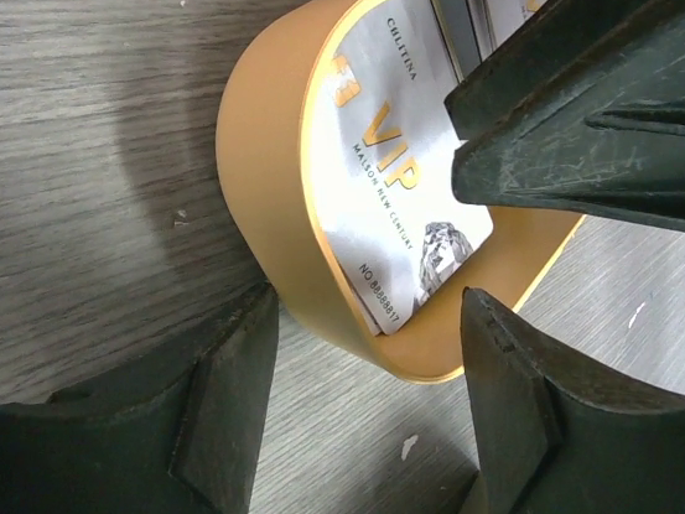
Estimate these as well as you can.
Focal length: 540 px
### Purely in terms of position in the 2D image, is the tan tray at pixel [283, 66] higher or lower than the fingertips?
Higher

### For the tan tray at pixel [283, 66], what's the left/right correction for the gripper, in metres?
0.017 metres left

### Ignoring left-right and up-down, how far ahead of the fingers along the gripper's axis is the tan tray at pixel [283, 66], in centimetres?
About 1.3 centimetres

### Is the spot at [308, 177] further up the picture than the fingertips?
Yes

